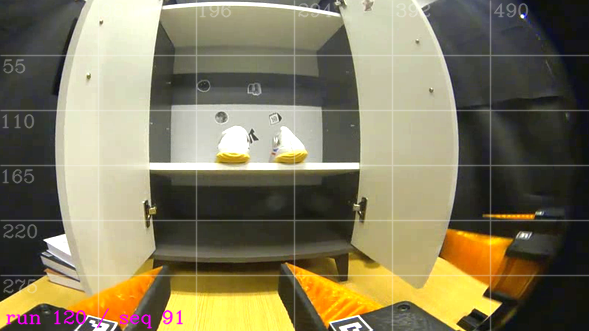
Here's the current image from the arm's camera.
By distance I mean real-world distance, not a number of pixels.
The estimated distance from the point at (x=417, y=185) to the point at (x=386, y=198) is 8.5 centimetres.
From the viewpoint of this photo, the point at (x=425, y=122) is 30.4 centimetres away.
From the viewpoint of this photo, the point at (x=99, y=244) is 19.9 centimetres away.
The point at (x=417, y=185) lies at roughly 32.9 centimetres from the camera.
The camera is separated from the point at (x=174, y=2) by 45.6 centimetres.
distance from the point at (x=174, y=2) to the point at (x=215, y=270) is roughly 86.2 centimetres
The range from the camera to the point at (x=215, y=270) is 52.0 centimetres.
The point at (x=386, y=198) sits 40.5 centimetres from the camera.
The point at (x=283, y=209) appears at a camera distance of 69.9 centimetres.
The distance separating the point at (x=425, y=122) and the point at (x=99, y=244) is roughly 47.5 centimetres.
